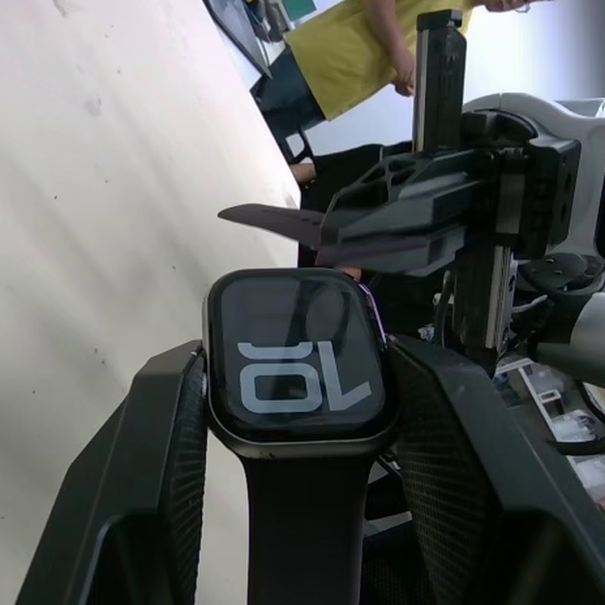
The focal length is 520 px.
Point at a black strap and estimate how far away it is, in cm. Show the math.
Pixel: (307, 502)
Edge pixels: (249, 539), (361, 539)
Apparent size = 361 - 249 = 112 px
True size: about 1.9 cm
Distance from the camera = focal length * true size / apparent size = 520 * 1.9 / 112 = 8.8 cm
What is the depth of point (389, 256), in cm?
12.8
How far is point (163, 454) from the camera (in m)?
0.065
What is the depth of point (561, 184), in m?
0.163
